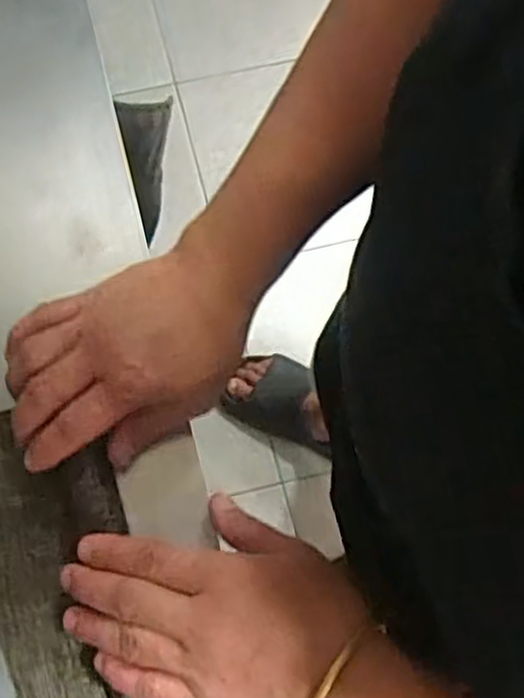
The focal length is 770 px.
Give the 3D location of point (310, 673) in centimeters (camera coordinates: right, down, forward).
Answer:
(2.1, 15.5, 37.1)

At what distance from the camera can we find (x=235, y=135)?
146.0 cm

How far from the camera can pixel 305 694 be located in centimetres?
37.1

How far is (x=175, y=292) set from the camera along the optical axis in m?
0.428

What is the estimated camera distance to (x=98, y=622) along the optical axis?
40.9 centimetres

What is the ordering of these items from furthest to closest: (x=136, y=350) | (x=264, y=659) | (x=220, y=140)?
(x=220, y=140)
(x=136, y=350)
(x=264, y=659)

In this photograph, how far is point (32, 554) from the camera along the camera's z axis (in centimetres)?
44.6

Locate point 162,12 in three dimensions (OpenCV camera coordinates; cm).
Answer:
(-21.0, -68.9, 155.7)

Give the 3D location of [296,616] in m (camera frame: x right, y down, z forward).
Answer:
(0.015, 0.131, 0.379)

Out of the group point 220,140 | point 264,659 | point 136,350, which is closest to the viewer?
point 264,659

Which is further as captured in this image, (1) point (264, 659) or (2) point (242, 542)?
(2) point (242, 542)

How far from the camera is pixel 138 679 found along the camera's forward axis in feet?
1.297

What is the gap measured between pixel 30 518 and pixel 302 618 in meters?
0.177

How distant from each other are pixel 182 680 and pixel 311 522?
0.897 metres

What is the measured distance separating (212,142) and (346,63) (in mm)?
1081

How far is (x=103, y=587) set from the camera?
0.410 m

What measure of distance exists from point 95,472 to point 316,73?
0.836ft

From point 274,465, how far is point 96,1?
39.37 inches

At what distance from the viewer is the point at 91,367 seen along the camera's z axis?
422mm

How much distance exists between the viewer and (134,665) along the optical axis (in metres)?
0.396

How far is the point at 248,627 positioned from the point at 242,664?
1.7 cm

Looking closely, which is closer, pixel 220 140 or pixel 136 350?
pixel 136 350
